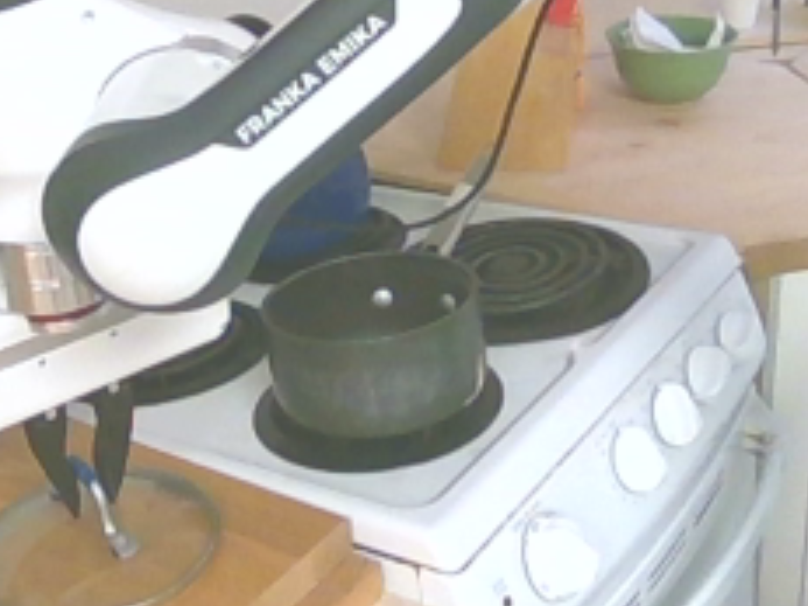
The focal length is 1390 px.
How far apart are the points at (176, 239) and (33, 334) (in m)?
0.20
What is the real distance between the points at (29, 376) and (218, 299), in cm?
18.8
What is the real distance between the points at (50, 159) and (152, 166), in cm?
11.5
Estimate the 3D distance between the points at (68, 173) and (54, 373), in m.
0.20
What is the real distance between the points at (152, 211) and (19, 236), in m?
0.14
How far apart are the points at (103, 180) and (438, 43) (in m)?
0.16
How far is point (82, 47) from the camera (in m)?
0.69
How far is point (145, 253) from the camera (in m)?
0.62
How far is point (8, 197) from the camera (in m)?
0.71
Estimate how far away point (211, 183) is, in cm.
61.3
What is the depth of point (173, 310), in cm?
64.5
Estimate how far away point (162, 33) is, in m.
0.70
